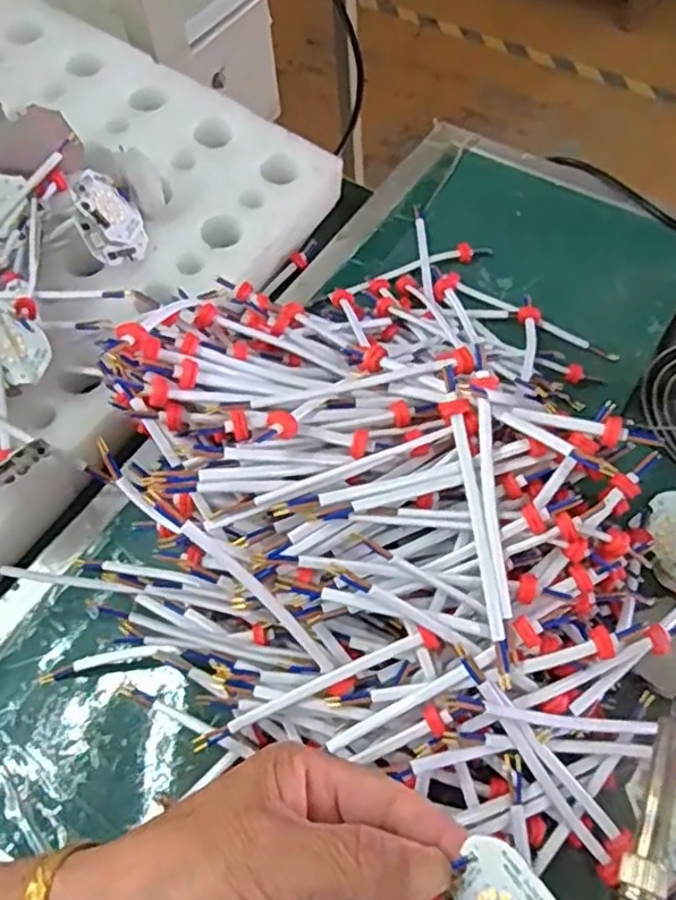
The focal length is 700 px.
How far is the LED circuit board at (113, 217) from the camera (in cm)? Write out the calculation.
Edges: (84, 169), (138, 261)
Physical size ≈ 6.9 cm
Size in the image = √((138 − 84)² + (261 − 169)²) = 107 px
Distance = focal length × physical size / size in the image = 700 × 6.9 / 107 = 45.1 cm
